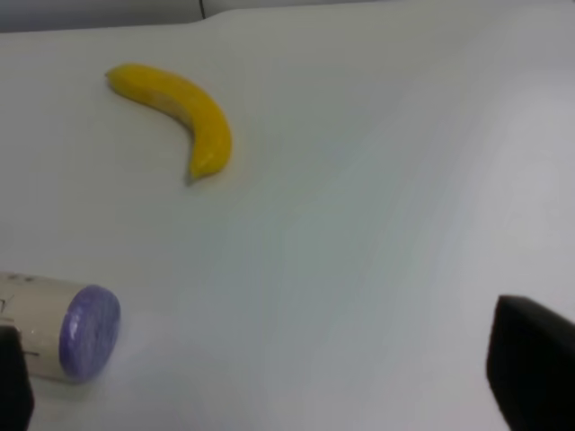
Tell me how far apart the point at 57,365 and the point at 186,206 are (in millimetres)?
172

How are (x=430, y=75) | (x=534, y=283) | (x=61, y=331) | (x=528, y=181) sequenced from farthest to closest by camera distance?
(x=430, y=75) > (x=528, y=181) > (x=534, y=283) > (x=61, y=331)

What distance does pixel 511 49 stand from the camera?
0.57 m

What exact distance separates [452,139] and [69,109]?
370mm

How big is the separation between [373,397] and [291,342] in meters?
0.07

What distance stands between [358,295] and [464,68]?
0.923 ft

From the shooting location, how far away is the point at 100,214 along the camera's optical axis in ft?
1.55

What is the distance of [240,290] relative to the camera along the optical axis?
425 mm

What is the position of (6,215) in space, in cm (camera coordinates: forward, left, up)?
(47.7, 24.5, 1.0)

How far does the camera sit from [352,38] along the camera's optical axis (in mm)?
593

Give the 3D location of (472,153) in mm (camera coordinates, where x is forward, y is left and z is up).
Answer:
(495, -160, 66)

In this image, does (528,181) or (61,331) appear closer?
(61,331)

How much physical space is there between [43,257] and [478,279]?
34.5 centimetres

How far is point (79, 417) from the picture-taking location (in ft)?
1.23

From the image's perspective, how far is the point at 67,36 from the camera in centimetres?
61.2

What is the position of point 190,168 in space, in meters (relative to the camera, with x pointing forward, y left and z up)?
(0.474, 0.089, 0.051)

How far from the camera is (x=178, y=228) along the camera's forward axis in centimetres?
46.1

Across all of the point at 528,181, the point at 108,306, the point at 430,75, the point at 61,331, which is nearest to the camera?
the point at 61,331

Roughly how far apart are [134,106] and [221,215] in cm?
16.7

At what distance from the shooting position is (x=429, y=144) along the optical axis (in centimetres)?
50.4

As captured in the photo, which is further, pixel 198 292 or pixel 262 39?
pixel 262 39

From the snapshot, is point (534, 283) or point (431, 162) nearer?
point (534, 283)

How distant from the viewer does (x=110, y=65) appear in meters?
0.58
